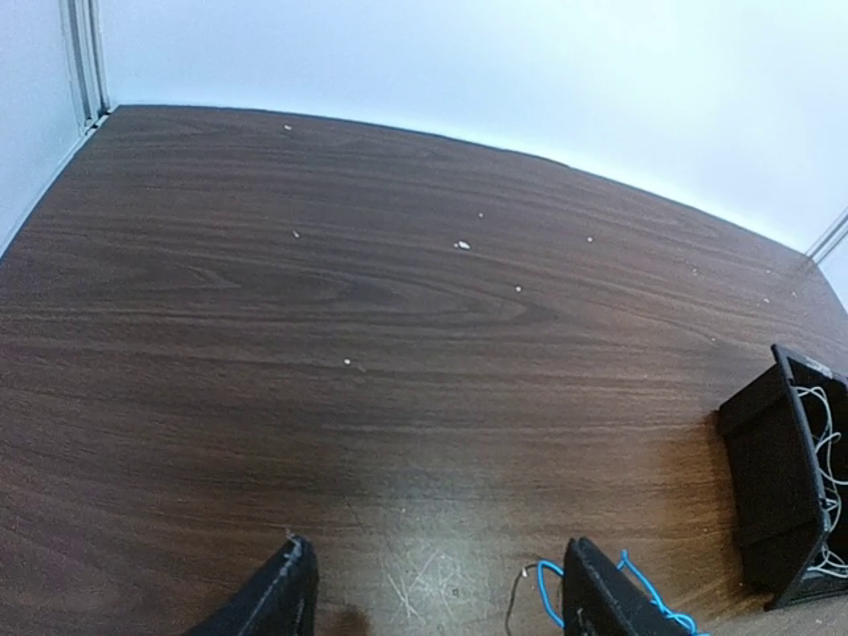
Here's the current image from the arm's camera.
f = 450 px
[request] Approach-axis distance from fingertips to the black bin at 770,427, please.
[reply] 0.139 metres.
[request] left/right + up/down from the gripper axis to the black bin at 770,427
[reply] Right 0.234 metres and down 0.078 metres.
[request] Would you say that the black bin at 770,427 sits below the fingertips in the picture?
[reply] No.
